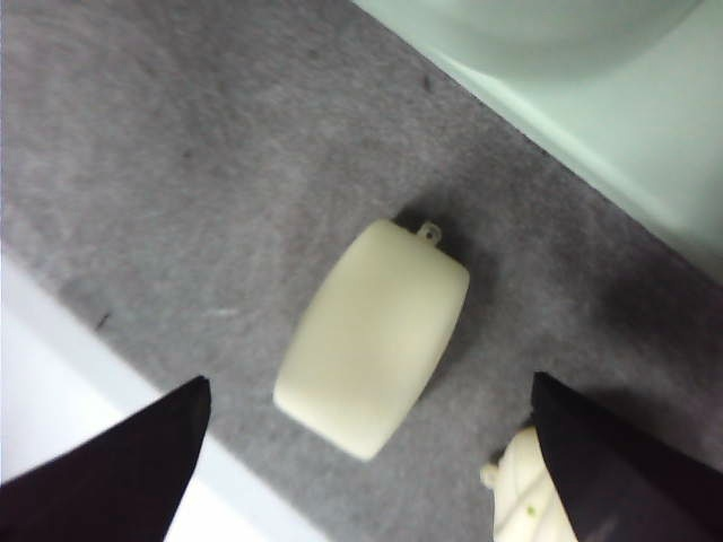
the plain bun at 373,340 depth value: 5.0 inches
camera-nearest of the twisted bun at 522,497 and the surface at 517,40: the surface at 517,40
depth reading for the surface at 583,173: 4.1 inches
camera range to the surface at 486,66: 3.5 inches
